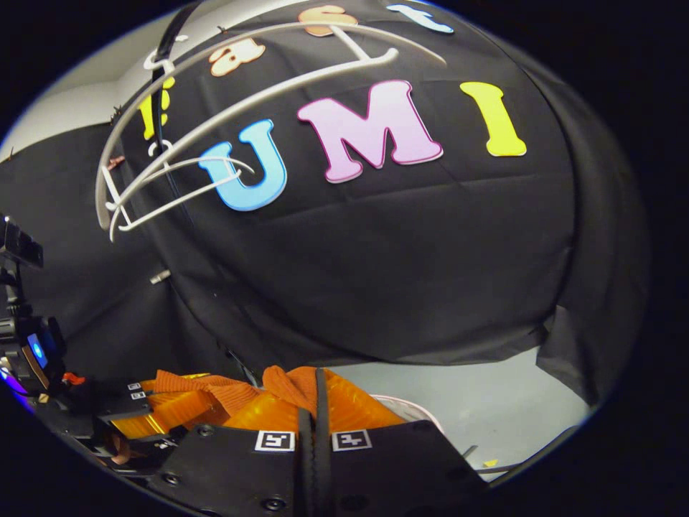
the point at (363, 328) camera depth (centimetres): 82.0
the point at (250, 334) z-depth (centimetres): 94.7
nearer the camera, the point at (153, 294) or the point at (347, 188): point at (347, 188)
camera-to-point at (415, 308) distance (centimetres): 74.5
the point at (303, 417) camera range (centimetres): 7.8
distance the point at (415, 308) to the point at (363, 328) (centimetres): 21.5
distance from camera to the point at (281, 116) (centimetres): 53.1
line length the point at (303, 417) to the point at (347, 188) (centimetres): 60.1
